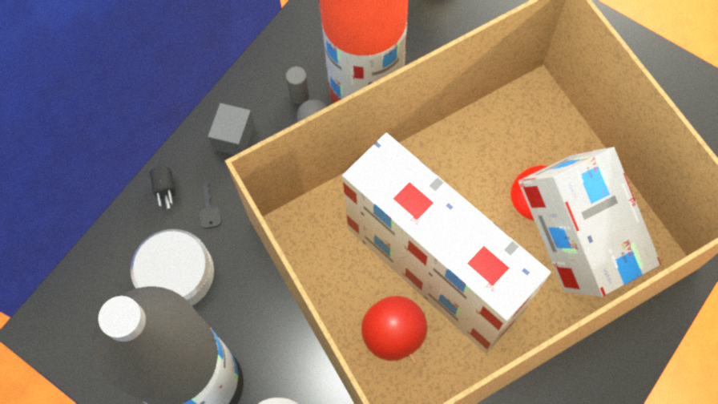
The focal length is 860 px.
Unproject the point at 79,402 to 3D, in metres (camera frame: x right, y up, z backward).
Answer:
(-0.294, -0.212, -0.909)

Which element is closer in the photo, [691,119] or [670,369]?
[691,119]

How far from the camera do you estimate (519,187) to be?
0.927m

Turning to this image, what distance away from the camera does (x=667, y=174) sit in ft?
2.949

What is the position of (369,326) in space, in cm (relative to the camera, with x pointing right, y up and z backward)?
(1.0, -12.6, -87.1)

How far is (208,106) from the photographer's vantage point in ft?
3.379

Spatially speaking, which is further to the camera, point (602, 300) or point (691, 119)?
point (691, 119)

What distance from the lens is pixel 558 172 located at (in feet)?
2.772

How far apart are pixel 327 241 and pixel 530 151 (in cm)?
25.7

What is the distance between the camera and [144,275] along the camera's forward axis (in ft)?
3.021

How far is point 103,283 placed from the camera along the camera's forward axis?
0.955 meters

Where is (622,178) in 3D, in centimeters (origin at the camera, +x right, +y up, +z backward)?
(26.0, 2.3, -85.3)

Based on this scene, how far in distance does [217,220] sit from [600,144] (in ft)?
1.471

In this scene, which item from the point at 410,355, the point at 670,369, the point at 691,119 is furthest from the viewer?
the point at 670,369

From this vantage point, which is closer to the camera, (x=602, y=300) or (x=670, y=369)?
(x=602, y=300)

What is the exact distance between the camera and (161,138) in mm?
1589

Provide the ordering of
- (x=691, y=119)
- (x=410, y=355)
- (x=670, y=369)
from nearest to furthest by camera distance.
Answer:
(x=410, y=355) → (x=691, y=119) → (x=670, y=369)

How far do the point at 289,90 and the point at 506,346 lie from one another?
38.1cm

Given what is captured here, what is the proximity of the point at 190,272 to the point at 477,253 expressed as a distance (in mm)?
318

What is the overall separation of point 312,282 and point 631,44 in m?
0.484

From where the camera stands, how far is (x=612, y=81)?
35.65 inches

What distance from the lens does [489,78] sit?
982 millimetres

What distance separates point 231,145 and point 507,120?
32.2cm
